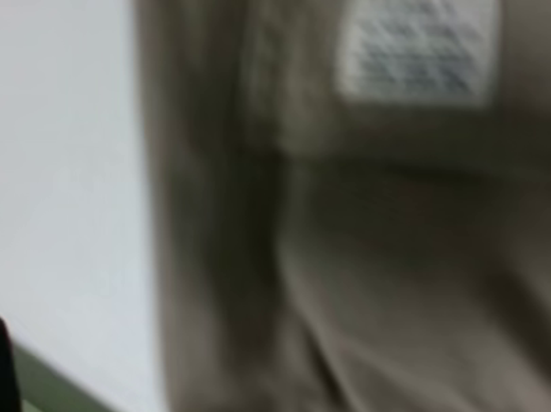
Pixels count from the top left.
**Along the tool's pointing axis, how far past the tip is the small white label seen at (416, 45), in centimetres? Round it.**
6cm.

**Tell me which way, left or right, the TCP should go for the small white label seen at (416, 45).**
Right.

